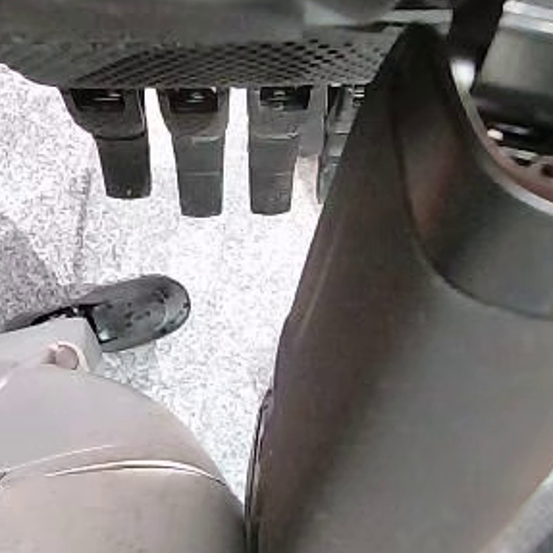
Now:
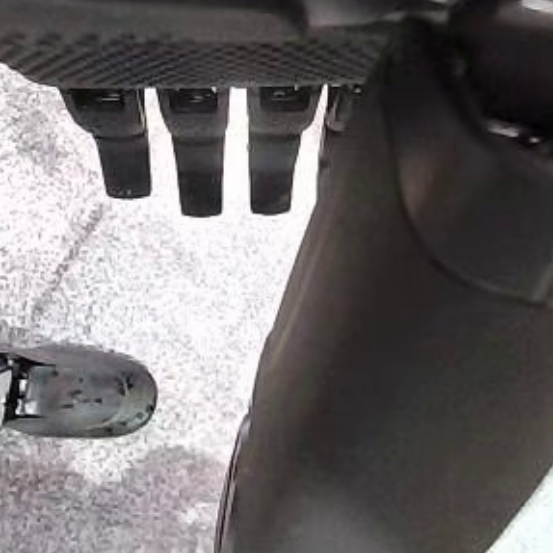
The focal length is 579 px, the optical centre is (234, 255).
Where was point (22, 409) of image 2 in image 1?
[98, 339]
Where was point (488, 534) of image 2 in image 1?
on the gripper
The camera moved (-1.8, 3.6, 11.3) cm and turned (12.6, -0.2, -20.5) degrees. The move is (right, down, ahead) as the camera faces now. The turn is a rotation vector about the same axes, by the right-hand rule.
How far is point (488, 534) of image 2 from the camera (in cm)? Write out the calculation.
Match in image 1: it moves with the camera, so can't triangulate
Estimated depth ≈ 6.9 cm
